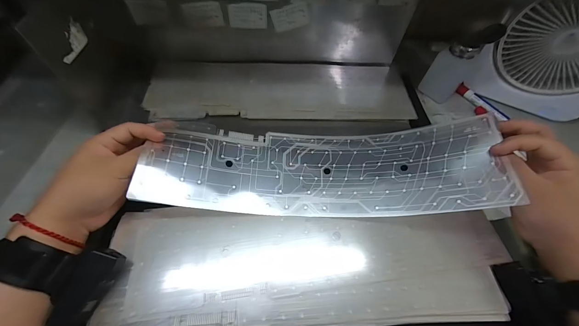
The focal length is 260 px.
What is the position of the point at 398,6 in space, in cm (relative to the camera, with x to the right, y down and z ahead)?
(17.3, -24.9, 41.8)

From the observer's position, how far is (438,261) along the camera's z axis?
29.9 centimetres

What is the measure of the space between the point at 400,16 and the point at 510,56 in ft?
0.667

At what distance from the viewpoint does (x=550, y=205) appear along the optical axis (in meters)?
0.251

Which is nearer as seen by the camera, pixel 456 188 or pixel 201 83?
pixel 456 188

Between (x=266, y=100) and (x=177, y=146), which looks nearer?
(x=177, y=146)

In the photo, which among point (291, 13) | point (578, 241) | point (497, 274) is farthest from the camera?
point (291, 13)

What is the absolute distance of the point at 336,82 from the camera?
1.539ft

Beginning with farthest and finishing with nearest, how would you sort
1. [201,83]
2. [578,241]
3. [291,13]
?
[201,83]
[291,13]
[578,241]

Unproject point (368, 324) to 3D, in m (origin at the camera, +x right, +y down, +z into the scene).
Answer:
(0.077, 0.158, 0.257)

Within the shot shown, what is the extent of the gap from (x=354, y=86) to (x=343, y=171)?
0.208 metres

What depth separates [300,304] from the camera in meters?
0.264

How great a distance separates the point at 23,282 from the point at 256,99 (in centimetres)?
34.3

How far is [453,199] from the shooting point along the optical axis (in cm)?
28.3

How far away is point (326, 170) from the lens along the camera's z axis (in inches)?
13.31

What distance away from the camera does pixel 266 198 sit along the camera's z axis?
1.047ft

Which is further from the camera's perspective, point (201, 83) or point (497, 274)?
point (201, 83)

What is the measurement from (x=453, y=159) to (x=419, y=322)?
178 millimetres

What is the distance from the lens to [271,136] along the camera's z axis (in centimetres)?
35.4

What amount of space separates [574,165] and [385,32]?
32.2 centimetres

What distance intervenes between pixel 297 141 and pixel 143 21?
1.063 feet

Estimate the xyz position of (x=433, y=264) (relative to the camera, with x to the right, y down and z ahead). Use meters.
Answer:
(0.162, 0.115, 0.297)

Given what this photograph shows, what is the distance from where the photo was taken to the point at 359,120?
43.8cm
